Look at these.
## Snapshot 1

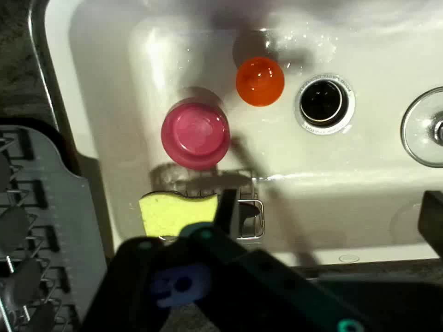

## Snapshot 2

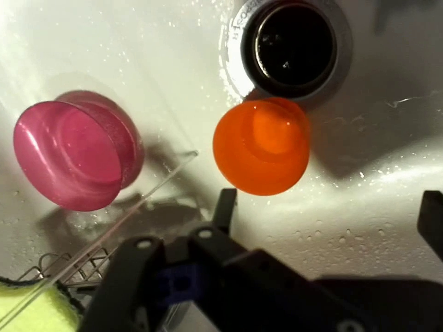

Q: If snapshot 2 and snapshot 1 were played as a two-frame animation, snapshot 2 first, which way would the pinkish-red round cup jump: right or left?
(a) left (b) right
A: (b)
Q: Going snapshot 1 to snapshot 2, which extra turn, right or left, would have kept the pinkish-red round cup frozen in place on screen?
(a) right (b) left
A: (b)
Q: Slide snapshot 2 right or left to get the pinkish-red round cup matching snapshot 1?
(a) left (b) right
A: (b)
